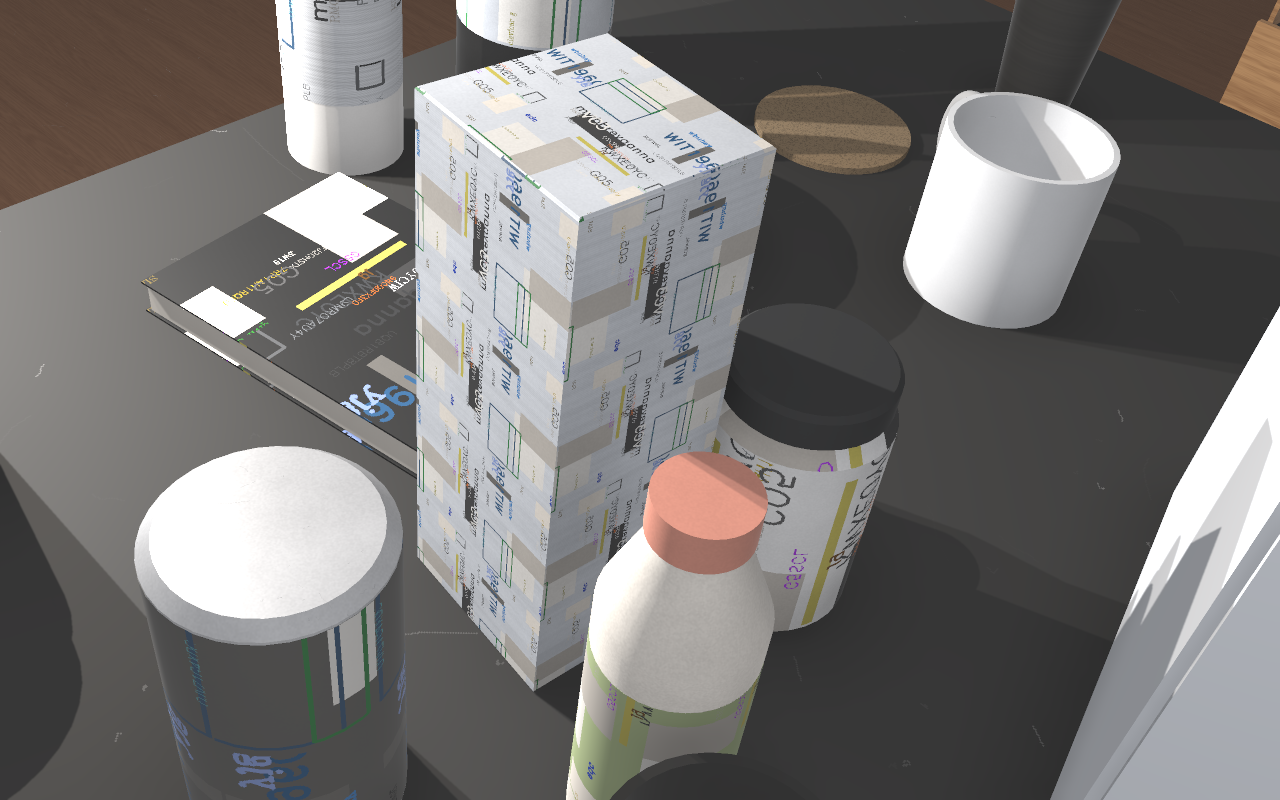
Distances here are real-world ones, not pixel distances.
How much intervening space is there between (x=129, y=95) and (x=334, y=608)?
1.777 m

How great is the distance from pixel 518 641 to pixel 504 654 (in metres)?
0.017

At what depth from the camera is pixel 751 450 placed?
41.2 cm

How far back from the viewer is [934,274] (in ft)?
2.047

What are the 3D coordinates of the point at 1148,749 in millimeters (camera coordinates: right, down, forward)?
(126, 87, 319)

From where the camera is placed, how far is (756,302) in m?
0.618

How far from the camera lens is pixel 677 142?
1.117ft

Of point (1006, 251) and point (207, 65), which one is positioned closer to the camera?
point (1006, 251)

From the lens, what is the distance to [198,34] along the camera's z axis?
2.031 metres

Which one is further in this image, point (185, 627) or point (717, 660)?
point (717, 660)

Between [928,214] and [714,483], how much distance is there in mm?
339

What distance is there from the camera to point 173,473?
1.627ft

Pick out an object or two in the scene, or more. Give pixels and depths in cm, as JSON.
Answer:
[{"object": "jar", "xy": [810, 443], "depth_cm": 40.4}, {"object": "coaster", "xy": [832, 129], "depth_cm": 74.0}]

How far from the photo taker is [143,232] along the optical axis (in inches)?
23.79

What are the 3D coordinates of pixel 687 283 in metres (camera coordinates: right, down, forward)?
(0.013, -0.032, 0.355)

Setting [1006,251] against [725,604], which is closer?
[725,604]

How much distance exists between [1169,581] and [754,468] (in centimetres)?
13.3

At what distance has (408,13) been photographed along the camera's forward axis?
2162 millimetres
